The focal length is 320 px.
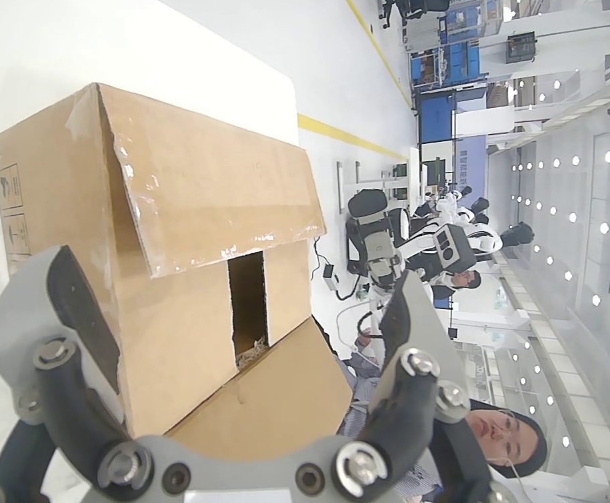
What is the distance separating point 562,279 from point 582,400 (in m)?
2.390

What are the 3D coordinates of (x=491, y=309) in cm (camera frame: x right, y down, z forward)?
(377.2, 118.4, 700.5)

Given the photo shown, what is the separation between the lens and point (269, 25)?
1961 millimetres

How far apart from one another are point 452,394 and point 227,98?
22.73 inches

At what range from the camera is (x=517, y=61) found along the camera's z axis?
620.1 centimetres

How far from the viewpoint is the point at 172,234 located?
19.1 cm

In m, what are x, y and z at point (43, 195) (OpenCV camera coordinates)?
(-0.181, -0.040, 0.194)

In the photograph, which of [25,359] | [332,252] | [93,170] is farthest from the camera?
[332,252]

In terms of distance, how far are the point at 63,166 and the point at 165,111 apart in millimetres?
77

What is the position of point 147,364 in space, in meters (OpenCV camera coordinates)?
(-0.104, 0.076, 0.197)

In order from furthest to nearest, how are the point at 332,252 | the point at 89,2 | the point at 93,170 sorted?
1. the point at 332,252
2. the point at 89,2
3. the point at 93,170

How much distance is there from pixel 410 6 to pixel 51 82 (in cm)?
635.5

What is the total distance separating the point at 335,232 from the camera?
321.8cm

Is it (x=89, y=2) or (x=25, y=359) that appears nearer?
(x=25, y=359)

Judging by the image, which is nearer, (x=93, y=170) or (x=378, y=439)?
(x=378, y=439)

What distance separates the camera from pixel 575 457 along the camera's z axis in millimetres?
5256

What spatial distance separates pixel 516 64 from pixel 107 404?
8.156 m

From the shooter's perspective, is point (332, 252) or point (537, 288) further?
point (537, 288)

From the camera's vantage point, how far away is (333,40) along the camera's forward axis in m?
3.092

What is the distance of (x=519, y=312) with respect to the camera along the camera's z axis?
22.476 feet

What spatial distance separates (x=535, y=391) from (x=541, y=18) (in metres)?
6.393

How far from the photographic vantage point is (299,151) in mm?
410

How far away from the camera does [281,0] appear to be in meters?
2.100
